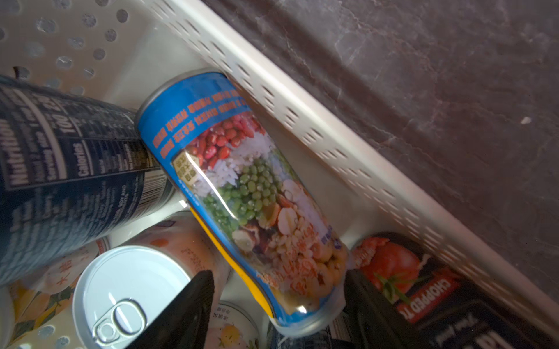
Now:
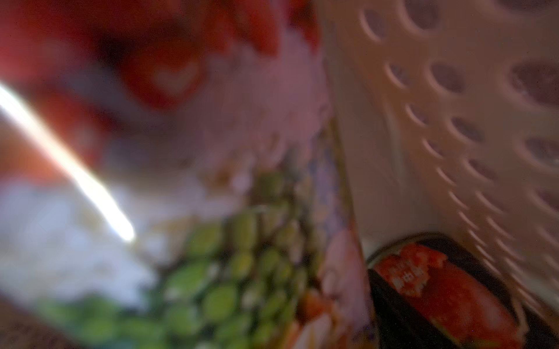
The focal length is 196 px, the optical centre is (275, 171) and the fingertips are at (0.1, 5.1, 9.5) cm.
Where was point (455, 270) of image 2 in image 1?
[392, 244]
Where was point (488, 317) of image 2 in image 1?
[404, 262]
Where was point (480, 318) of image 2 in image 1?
[399, 263]
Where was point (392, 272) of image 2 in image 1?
[356, 257]
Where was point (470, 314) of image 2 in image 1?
[394, 263]
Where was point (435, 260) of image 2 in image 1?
[380, 242]
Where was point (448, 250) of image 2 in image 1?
[392, 237]
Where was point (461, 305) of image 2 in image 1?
[390, 260]
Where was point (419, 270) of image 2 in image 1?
[370, 249]
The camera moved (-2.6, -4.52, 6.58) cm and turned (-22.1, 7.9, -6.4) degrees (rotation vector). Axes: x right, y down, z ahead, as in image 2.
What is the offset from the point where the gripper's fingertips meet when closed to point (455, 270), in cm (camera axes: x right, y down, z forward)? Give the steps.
In image 1: (392, 244)
Lens distortion: small
Corrected for the turn = (392, 244) rotated by (22.1, -7.9, 6.4) degrees = (348, 173)
Disparity in x = 348 - 455 = -107 px
Pixels from centre = 348 - 275 = 73 px
Depth = (focal length × move right - pixels from centre × move ahead) / disparity = (196 × (-2.6) - 73 × 6.58) / (-107) = (-509.6 - 480.34) / (-107) = -989.94 / (-107) = 9.3 cm
Right of the camera ≈ 8.5 cm
Down from the camera ≈ 4.4 cm
Offset = (right, down, depth) - fingertips = (8.5, 4.4, 9.3) - (0.1, 5.1, 9.5) = (8.4, -0.7, -0.2) cm
Is that point where the fingertips would close? no
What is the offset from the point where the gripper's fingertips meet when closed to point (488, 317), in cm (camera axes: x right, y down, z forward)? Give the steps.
In image 1: (404, 262)
Lens distortion: small
Corrected for the turn = (404, 262) rotated by (22.1, -7.9, 6.4) degrees = (353, 187)
Disparity in x = 353 - 488 = -135 px
Pixels from centre = 353 - 275 = 78 px
Depth = (focal length × move right - pixels from centre × move ahead) / disparity = (196 × (-2.6) - 78 × 6.58) / (-135) = (-509.6 - 513.24) / (-135) = -1022.84 / (-135) = 7.6 cm
Right of the camera ≈ 8.2 cm
Down from the camera ≈ 5.3 cm
Offset = (right, down, depth) - fingertips = (8.2, 5.3, 7.6) - (0.1, 5.1, 9.5) = (8.1, 0.2, -1.9) cm
Is that point where the fingertips would close? no
